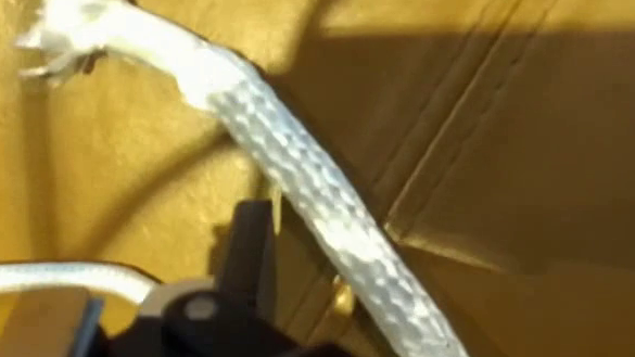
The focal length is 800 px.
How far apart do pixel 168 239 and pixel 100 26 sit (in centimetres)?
5.4

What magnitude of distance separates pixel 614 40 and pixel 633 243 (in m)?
0.044

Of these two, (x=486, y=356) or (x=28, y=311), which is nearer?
(x=28, y=311)

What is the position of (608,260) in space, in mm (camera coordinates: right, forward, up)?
(62, 168, -18)

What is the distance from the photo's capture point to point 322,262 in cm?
18.2

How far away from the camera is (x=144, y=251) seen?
18.9 centimetres

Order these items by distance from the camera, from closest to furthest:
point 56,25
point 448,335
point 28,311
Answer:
point 28,311, point 448,335, point 56,25

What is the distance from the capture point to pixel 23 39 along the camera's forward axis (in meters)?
0.196

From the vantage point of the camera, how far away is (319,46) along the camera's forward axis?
0.602ft

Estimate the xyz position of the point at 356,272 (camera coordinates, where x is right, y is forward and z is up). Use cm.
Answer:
(0.8, 17.2, -2.0)

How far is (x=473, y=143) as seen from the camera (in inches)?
6.94

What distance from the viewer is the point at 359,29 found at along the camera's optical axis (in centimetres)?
18.2

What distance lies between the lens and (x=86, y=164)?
193mm

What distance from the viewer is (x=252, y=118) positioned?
178 mm

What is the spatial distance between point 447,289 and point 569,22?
0.065m

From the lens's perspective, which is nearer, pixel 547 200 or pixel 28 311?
pixel 28 311

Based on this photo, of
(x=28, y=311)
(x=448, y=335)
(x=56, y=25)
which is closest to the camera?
(x=28, y=311)

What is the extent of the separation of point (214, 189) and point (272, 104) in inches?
0.97

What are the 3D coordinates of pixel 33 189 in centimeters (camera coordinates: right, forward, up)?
(-6.8, 19.5, -0.2)

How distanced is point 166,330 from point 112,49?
9.9cm

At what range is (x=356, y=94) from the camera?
7.15 inches

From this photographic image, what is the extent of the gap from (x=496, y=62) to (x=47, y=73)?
0.107 m

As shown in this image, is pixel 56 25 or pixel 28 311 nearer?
pixel 28 311
